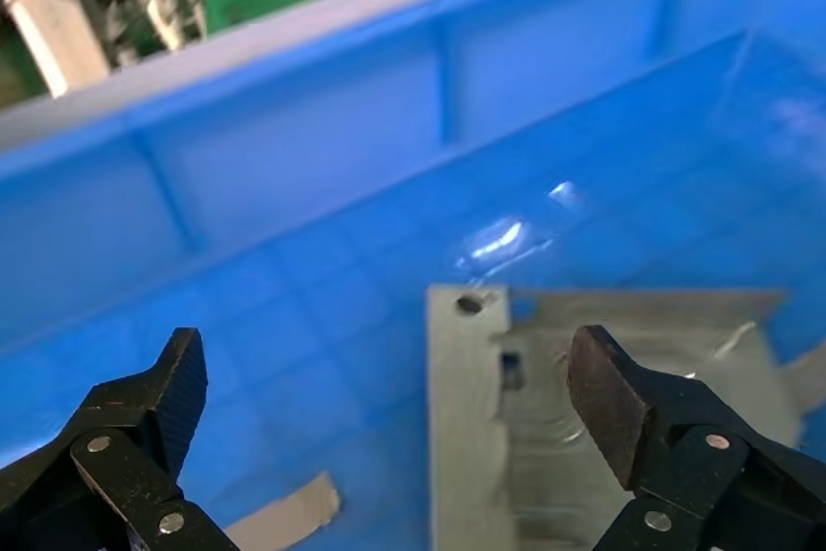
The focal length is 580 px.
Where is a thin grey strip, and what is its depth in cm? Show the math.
Pixel: (279, 517)
Edge pixels: (275, 500), (299, 542)
Size in pixels = √((299 - 275)² + (542 - 500)²) = 48 px
True size ≈ 1.8 cm
Depth = focal length · true size / size in pixels = 580 · 1.8 / 48 = 21.8 cm
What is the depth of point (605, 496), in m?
0.199
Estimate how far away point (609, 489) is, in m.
0.201
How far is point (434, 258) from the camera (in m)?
0.283
